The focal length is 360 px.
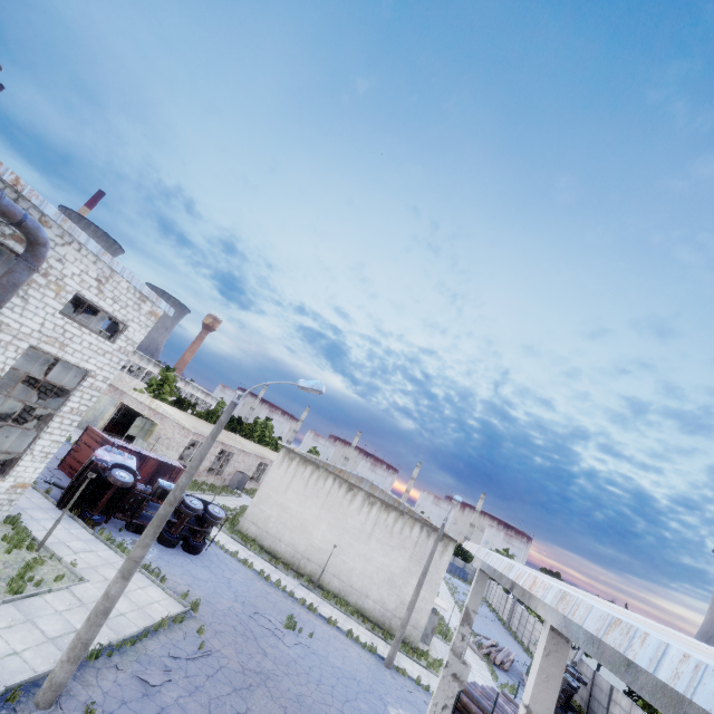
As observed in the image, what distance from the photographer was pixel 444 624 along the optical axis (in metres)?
37.0

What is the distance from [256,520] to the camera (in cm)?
3011

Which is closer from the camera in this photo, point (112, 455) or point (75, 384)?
point (75, 384)

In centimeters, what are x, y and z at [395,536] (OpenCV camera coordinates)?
(305, 1418, 2828)

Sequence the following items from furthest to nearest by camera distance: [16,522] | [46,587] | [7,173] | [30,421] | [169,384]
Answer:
1. [169,384]
2. [30,421]
3. [16,522]
4. [46,587]
5. [7,173]

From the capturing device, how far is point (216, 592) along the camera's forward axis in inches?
736

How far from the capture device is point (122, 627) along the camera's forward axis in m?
12.8

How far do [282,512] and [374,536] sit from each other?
25.9ft

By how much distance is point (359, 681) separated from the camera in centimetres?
1775

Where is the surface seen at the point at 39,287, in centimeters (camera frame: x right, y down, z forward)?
(-1150, -253, 1293)

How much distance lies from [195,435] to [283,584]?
17960 mm

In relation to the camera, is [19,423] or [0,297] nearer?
[0,297]

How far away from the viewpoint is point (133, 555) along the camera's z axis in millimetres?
9852

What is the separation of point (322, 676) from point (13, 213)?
21.6 m

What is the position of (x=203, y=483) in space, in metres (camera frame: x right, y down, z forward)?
(-17.01, 14.04, 39.59)

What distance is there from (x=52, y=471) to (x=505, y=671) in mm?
40140

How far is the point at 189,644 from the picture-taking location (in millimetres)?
13789

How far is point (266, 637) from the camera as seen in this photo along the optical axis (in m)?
17.1

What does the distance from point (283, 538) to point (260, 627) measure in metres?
11.7

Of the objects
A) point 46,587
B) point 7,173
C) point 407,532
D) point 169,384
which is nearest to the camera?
point 7,173

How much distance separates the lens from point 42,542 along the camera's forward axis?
14.4m

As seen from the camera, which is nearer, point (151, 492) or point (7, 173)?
point (7, 173)

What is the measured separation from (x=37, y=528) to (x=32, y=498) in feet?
10.6
